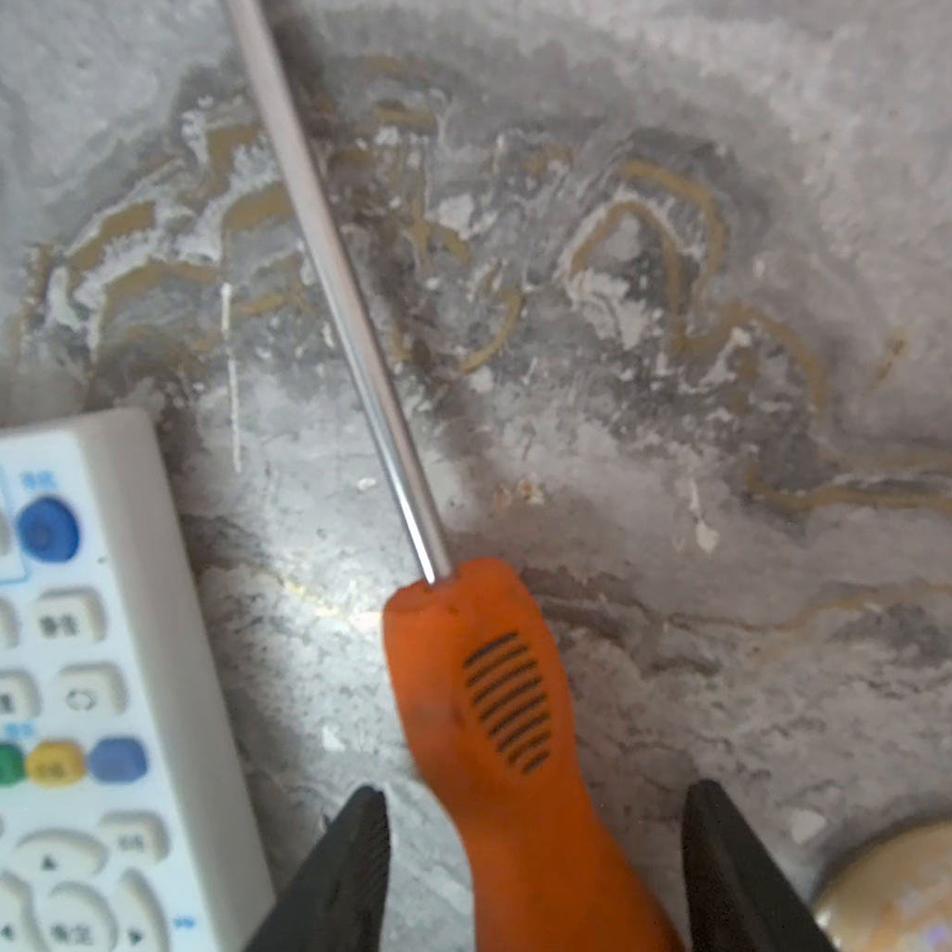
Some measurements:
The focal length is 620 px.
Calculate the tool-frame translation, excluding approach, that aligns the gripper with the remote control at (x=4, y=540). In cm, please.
It's 7.1 cm to the left and 4.0 cm up.
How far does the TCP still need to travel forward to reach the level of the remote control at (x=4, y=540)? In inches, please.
0.4 in from the fingertips.
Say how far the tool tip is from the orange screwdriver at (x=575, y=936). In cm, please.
Close to 2.1 cm.
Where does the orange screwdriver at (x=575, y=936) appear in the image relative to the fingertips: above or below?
The orange screwdriver at (x=575, y=936) appears below the fingertips in the image.
